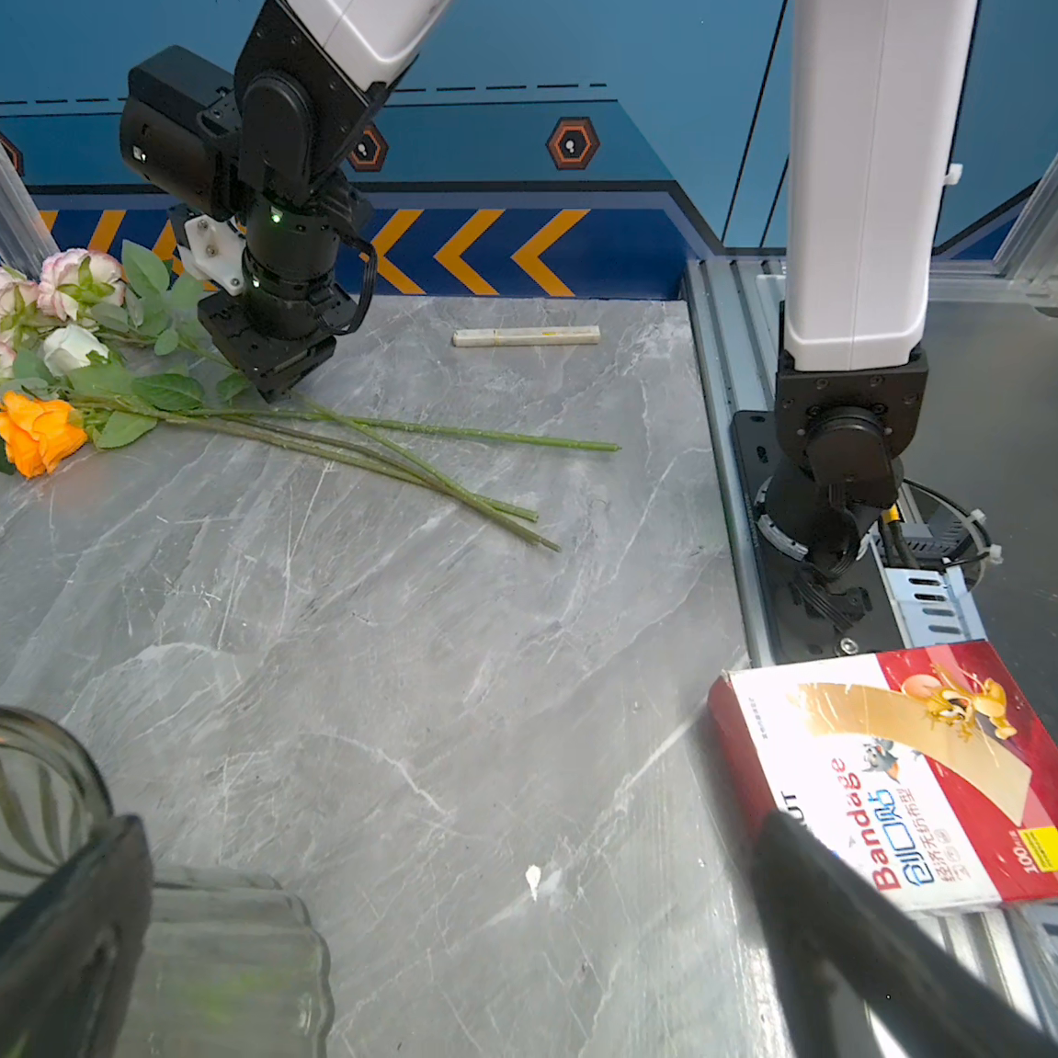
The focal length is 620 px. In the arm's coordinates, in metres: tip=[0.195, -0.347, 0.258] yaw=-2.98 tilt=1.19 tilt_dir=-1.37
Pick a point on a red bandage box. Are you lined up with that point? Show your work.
Red bandage box: pixel (901, 749)
Spot straight below the gripper: (491, 1005)
Error right in the picture ≈ 0.197 m
Error up in the picture ≈ 0.083 m
Picture right, in the arm's axes = (cos(yaw), sin(yaw)) = (cos(-2.98), sin(-2.98)) = (-0.987, -0.161)
Picture up, in the arm's axes = (-sin(yaw), cos(yaw)) = (0.161, -0.987)
Move = error right × picture right + error up × picture up = 0.197 × (-0.987, -0.161) + 0.083 × (0.161, -0.987) = (-0.181, -0.114) m
New position = tip + move = (0.195, -0.347) + (-0.181, -0.114) = (0.014, -0.461) m
Distance to move = √((-0.181)² + (-0.114)²) = 0.214 m
Lined up (within 0.02 m)? 0.214 ≥ 0.02, so no
